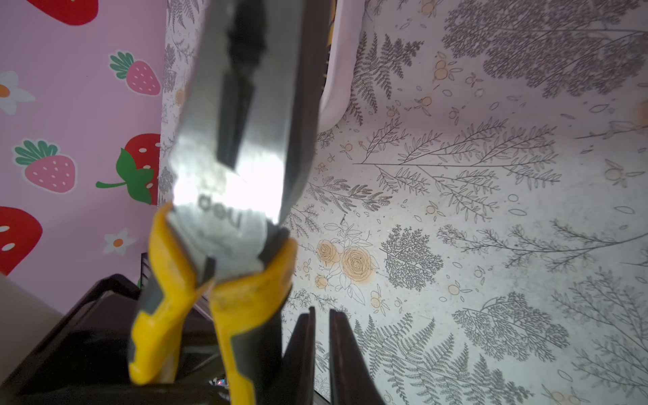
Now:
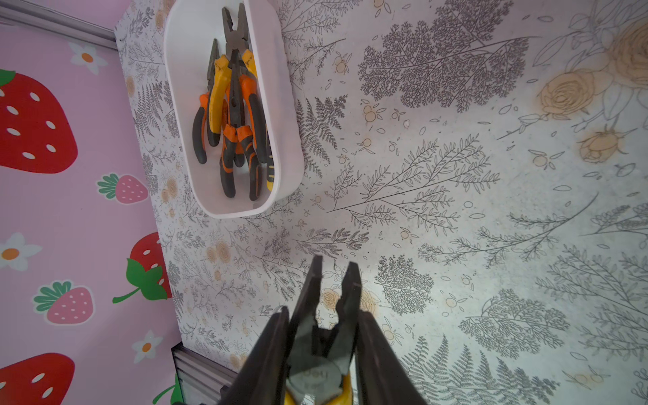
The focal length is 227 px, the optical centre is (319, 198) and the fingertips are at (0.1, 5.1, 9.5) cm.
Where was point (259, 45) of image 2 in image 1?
out of view
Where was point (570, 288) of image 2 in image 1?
[586, 311]
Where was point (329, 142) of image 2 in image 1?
[383, 89]
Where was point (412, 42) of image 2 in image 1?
[522, 2]
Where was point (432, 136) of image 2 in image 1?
[502, 115]
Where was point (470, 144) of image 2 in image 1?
[542, 135]
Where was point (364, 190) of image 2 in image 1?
[403, 152]
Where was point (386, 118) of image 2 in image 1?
[458, 81]
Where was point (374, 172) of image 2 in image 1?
[422, 136]
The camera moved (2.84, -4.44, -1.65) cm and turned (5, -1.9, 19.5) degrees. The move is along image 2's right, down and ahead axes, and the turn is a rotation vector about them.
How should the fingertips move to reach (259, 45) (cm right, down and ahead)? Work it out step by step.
Match in image 1: out of view, so can't triangulate
Depth by eye ≈ 21.7 cm
Right of the camera ≈ -5.7 cm
Down from the camera ≈ -13.7 cm
From the fingertips = (right, down, depth) - fingertips = (-5.7, -13.7, 21.7) - (0.1, 5.1, 9.5) = (-5.8, -18.8, 12.2) cm
Between the fingers? no
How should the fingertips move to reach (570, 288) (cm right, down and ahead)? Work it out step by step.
Match in image 1: (586, 311)
Lens distortion: small
With the camera's turn undone = (586, 311) rotated by (-5, 1.9, -19.5) degrees = (642, 235)
Parallax in x = 642 - 570 = 72 px
Pixels from centre = 642 - 319 = 323 px
Depth = (focal length · move right - pixels from centre · move ahead) / parallax = (227 · 2.84 - 323 · (-1.65)) / 72 = (644.68 - (-532.95)) / 72 = 1177.63 / 72 = 16.4 cm
Right of the camera ≈ 18.3 cm
Down from the camera ≈ 6.1 cm
From the fingertips = (right, down, depth) - fingertips = (18.3, 6.1, 16.4) - (0.1, 5.1, 9.5) = (18.2, 1.0, 6.9) cm
Between the fingers? no
